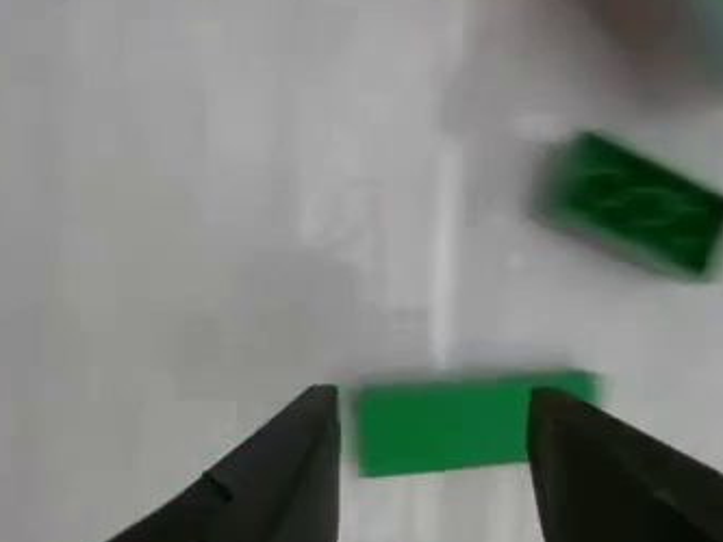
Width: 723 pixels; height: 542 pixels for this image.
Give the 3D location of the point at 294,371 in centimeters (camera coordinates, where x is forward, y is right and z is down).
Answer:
(25.8, -2.5, 3.7)

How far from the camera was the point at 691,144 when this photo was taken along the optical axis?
0.912ft

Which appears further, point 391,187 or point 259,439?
point 391,187

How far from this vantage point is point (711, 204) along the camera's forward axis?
0.835 feet

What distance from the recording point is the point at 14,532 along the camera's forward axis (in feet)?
0.805

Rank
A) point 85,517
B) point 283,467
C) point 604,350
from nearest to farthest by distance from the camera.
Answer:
point 283,467 → point 85,517 → point 604,350

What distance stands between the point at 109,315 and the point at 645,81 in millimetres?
221

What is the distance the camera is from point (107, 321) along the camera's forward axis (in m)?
0.252

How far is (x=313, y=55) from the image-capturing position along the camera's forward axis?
10.37 inches

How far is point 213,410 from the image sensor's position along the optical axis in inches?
10.03

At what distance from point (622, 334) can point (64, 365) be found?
8.23 inches

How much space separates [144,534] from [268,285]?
0.198 metres

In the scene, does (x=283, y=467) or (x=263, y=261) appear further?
(x=263, y=261)

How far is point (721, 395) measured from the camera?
27.6 cm

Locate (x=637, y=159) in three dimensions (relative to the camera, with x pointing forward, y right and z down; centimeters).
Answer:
(25.1, 9.8, -3.9)

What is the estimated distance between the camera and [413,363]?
0.263 metres

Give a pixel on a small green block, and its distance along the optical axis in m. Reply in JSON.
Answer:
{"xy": [465, 426], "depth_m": 0.248}

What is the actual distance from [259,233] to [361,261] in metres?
0.039
